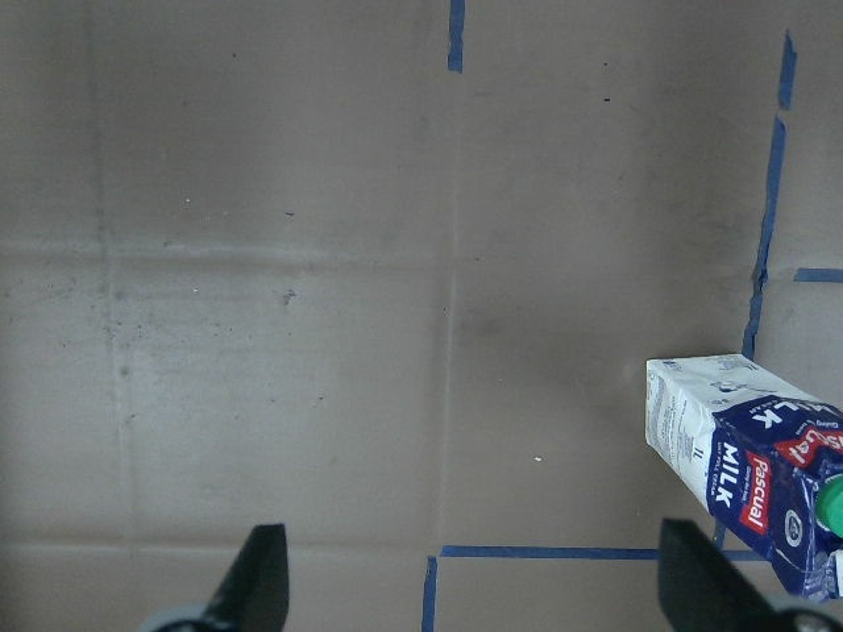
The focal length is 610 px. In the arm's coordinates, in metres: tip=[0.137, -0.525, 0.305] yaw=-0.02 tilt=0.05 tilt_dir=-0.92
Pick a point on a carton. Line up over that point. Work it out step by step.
Carton: pixel (754, 461)
Where the gripper would land: (430, 337)
Gap right in the picture ≈ 0.171 m
Gap up in the picture ≈ -0.049 m
Picture right, in the arm's axes = (cos(yaw), sin(yaw)) = (cos(-0.02), sin(-0.02)) = (1.000, -0.020)
Picture up, in the arm's axes = (-sin(yaw), cos(yaw)) = (0.020, 1.000)
Move = gap right · picture right + gap up · picture up = 0.171 · (1.000, -0.020) + (-0.049) · (0.020, 1.000) = (0.170, -0.052) m
New position = tip + move = (0.137, -0.525) + (0.170, -0.052) = (0.307, -0.577) m
Length of the move = √(0.170² + (-0.052)²) = 0.178 m
Already lined up (within 0.02 m)? 0.178 ≥ 0.02, so no
